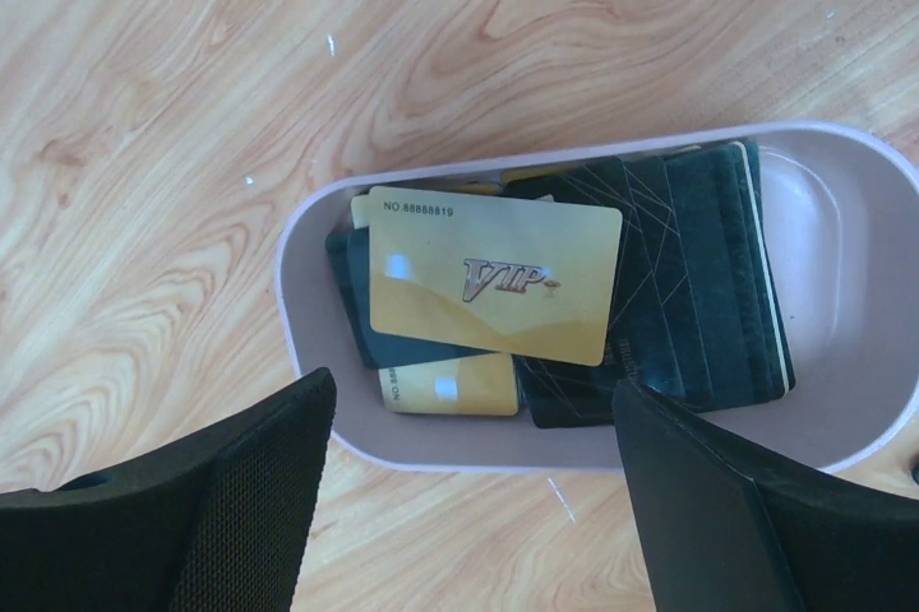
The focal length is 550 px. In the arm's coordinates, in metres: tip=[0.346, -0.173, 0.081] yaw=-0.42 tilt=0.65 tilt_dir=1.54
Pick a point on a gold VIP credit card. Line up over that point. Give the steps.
Gold VIP credit card: at (492, 267)
Spot straight below the gripper: (513, 330)
Gap right in the image ~ -0.008 m
Gap up in the image ~ 0.021 m
Image right, in the arm's axes = (cos(yaw), sin(yaw)) = (cos(-0.42), sin(-0.42)) = (0.913, -0.408)
Image up, in the arm's axes = (-sin(yaw), cos(yaw)) = (0.408, 0.913)
Move = gap right * image right + gap up * image up = -0.008 * (0.913, -0.408) + 0.021 * (0.408, 0.913) = (0.001, 0.022) m
Target = tip + move = (0.346, -0.173) + (0.001, 0.022) = (0.347, -0.151) m
Length of the move = sqrt(0.001**2 + 0.022**2) = 0.022 m
Already lined up (within 0.02 m)? 0.022 >= 0.02, so no
